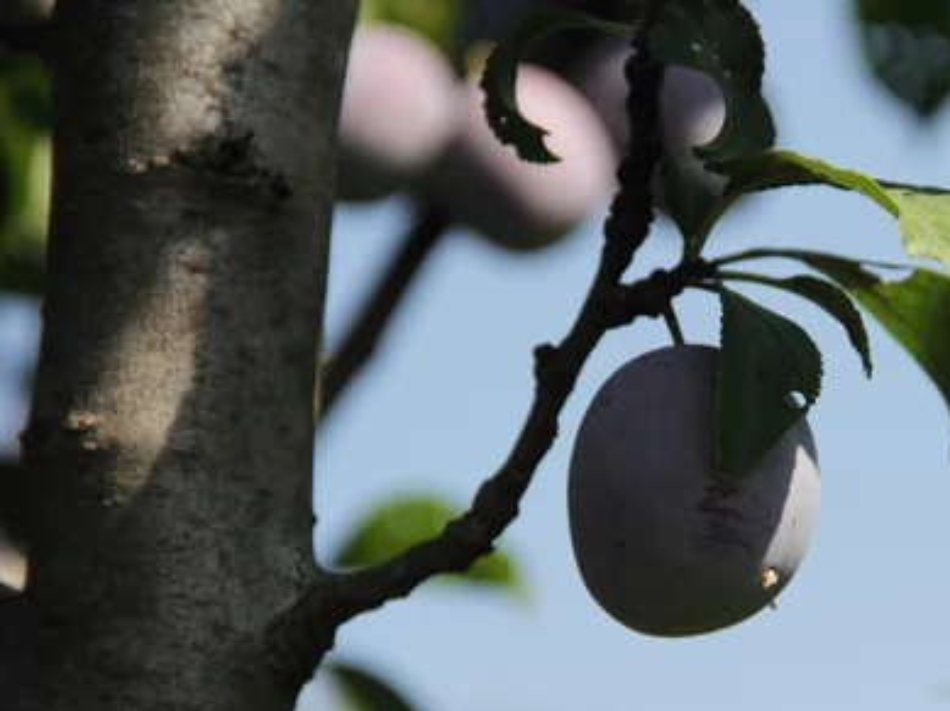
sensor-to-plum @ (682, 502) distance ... 461 millimetres.
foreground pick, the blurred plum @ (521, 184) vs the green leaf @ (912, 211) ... The green leaf.
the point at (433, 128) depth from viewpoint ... 698 millimetres.
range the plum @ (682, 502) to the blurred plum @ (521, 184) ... 244 millimetres.
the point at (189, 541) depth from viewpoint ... 456 millimetres.
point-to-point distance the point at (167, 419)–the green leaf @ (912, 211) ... 119 millimetres.
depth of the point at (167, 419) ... 461 millimetres.
